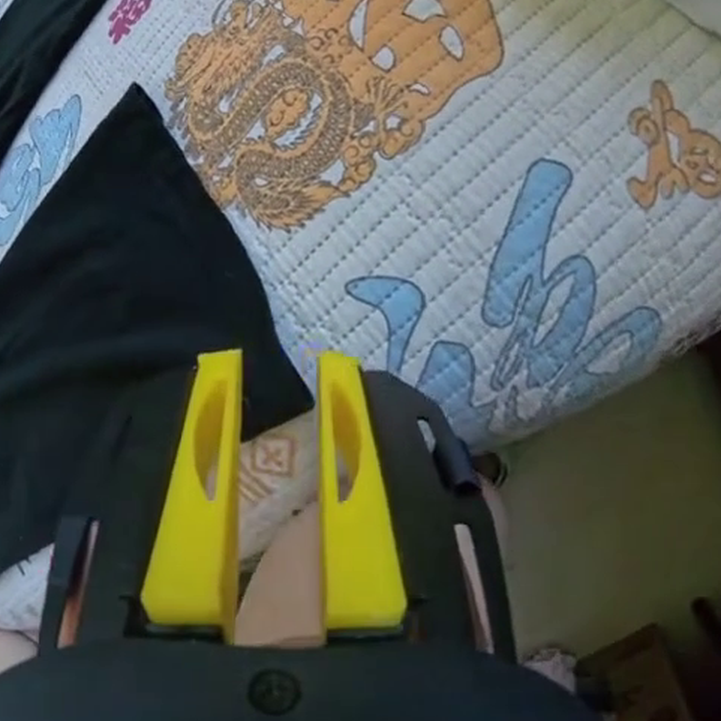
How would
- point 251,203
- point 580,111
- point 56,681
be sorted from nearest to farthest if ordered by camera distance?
point 56,681 → point 580,111 → point 251,203

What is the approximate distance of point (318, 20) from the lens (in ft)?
0.589

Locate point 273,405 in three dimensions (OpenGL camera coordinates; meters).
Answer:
(-0.043, -0.022, -0.204)

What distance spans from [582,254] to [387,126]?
0.102 metres

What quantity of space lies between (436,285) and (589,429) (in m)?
0.534

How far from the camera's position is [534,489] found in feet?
2.016

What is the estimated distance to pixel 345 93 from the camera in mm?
181

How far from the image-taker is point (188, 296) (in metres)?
0.214

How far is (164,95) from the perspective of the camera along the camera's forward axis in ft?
0.692

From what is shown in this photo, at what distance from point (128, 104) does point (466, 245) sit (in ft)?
0.757

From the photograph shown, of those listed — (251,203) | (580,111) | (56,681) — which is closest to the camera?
(56,681)

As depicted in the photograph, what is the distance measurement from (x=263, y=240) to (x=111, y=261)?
11.3 cm

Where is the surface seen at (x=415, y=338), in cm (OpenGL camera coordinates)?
(2.4, 1.0, -18.5)

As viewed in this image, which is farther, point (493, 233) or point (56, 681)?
point (493, 233)

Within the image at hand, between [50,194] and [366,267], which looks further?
[50,194]

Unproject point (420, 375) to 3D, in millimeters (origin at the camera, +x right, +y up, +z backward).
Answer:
(27, -7, -189)

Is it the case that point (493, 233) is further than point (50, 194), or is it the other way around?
point (50, 194)

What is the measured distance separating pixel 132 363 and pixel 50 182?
0.169m

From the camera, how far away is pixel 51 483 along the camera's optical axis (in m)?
0.270

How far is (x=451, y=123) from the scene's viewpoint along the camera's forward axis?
16.9 centimetres

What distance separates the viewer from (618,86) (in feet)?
0.488

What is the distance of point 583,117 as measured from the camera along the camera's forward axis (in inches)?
6.13

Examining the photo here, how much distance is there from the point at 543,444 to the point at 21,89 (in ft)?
2.519
